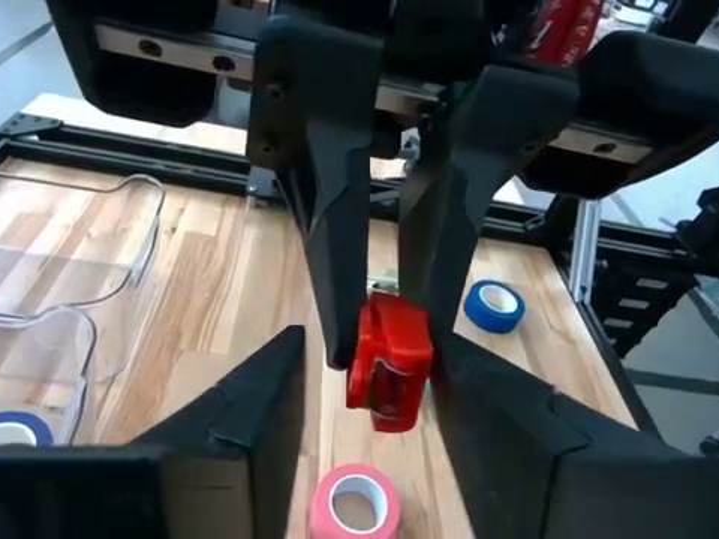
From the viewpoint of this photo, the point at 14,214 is 50.9 centimetres away.
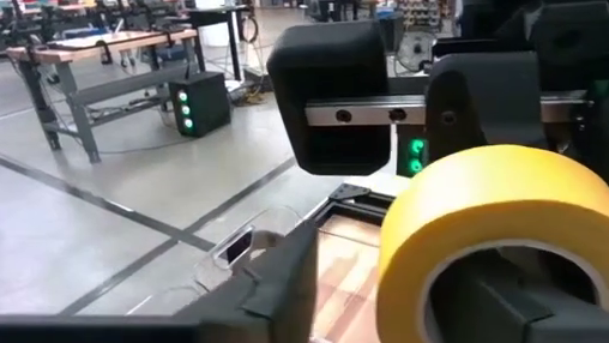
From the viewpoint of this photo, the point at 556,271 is 8.4 centimetres away.
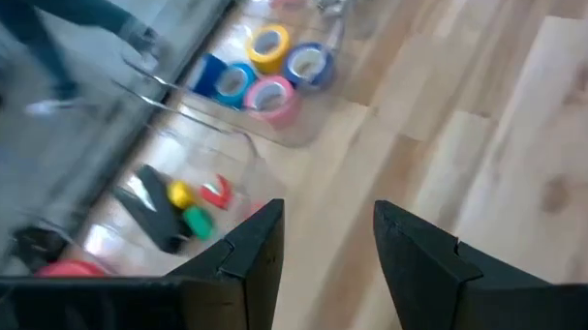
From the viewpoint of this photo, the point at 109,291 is 3.5 centimetres away.
